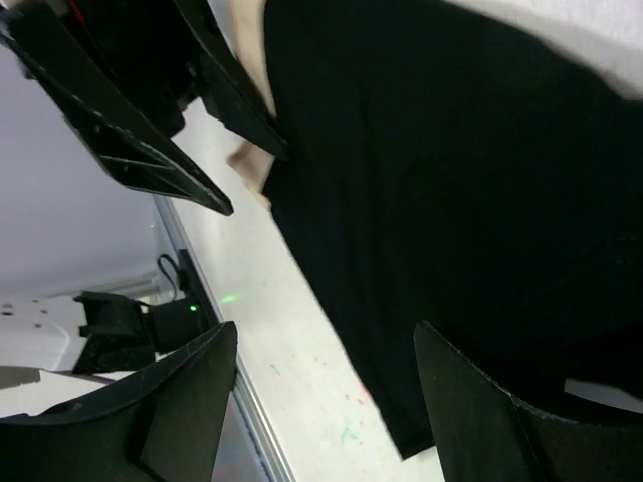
### which one is more distant the black cloth seen at (x=452, y=171) or the point at (x=603, y=245)
It's the black cloth seen at (x=452, y=171).

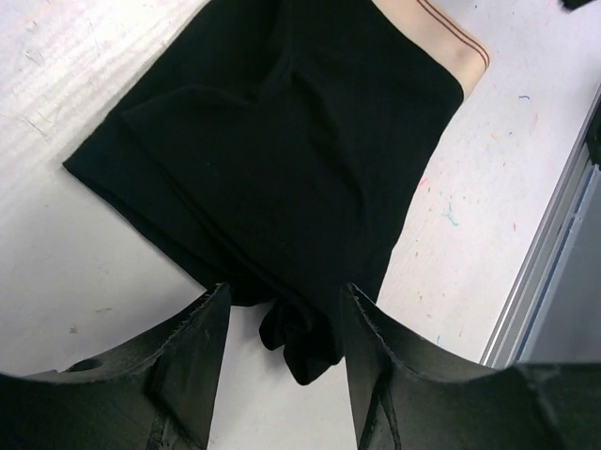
### which one is more distant the point at (x=221, y=114) or the point at (x=584, y=197)
It's the point at (x=584, y=197).

